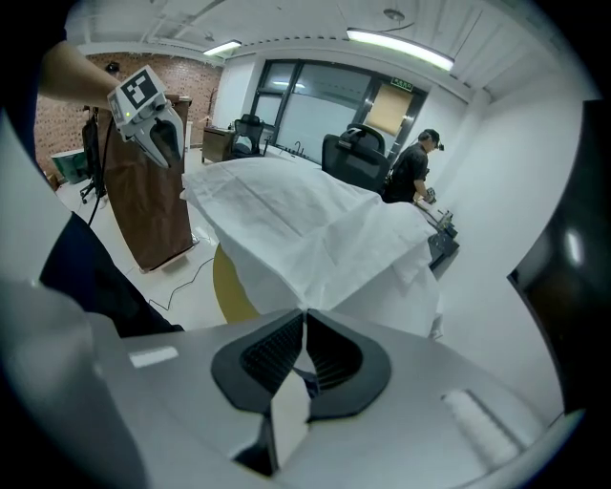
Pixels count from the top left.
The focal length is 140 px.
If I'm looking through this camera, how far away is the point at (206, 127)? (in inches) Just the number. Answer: 79.5
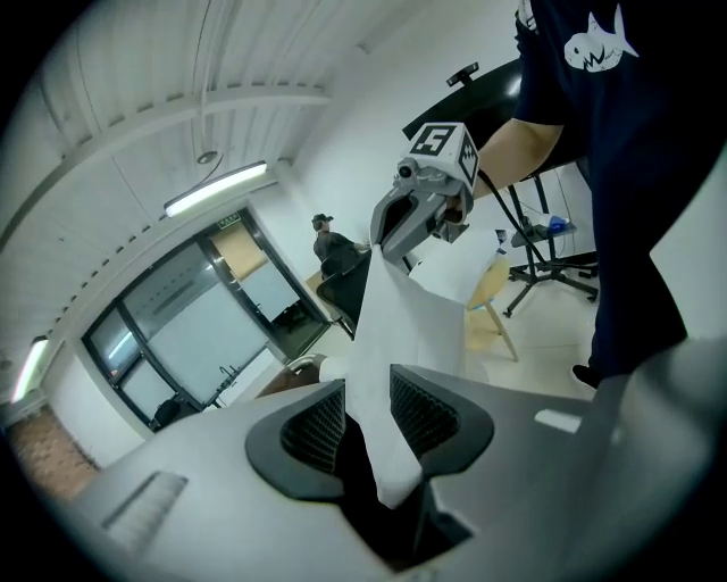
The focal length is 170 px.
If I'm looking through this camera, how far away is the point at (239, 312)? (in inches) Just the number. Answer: 88.9
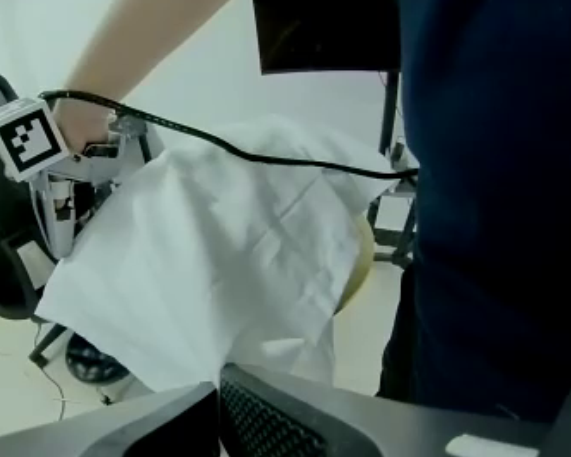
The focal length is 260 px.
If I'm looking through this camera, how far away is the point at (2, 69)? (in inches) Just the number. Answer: 40.5
